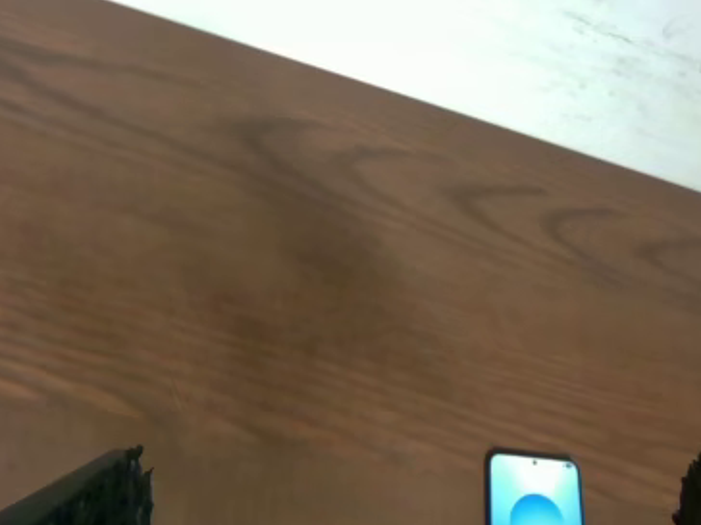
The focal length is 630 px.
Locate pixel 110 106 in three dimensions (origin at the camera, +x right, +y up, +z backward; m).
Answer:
(-0.189, 0.125, -0.524)

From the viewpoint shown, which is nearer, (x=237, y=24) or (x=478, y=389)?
(x=478, y=389)

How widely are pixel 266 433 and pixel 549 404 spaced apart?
223 millimetres

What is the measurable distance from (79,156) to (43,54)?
10.4 centimetres

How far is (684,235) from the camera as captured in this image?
62.0cm

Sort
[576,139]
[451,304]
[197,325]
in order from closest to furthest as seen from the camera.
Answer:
[197,325]
[451,304]
[576,139]

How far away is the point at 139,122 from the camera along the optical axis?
1.716 feet

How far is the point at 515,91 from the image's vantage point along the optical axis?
0.587m

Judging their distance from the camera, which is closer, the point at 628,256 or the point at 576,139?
the point at 628,256

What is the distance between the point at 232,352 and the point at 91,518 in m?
0.371

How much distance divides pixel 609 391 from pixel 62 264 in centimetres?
43.2

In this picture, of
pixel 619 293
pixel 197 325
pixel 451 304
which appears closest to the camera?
pixel 197 325

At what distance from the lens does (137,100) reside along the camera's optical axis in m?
0.533

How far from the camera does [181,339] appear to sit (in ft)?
1.464

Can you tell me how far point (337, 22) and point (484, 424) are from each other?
36.5 centimetres

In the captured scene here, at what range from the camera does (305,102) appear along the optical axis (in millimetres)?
576

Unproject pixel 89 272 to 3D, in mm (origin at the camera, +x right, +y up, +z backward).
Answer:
(-178, -7, -454)

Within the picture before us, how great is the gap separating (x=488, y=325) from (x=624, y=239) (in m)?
0.196

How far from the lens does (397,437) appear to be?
17.61 inches

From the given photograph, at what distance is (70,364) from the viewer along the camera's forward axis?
1.383ft

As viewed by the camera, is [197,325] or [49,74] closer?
[197,325]

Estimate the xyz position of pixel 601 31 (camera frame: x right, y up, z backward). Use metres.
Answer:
(0.216, 0.199, -0.516)

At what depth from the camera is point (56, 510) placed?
76 mm
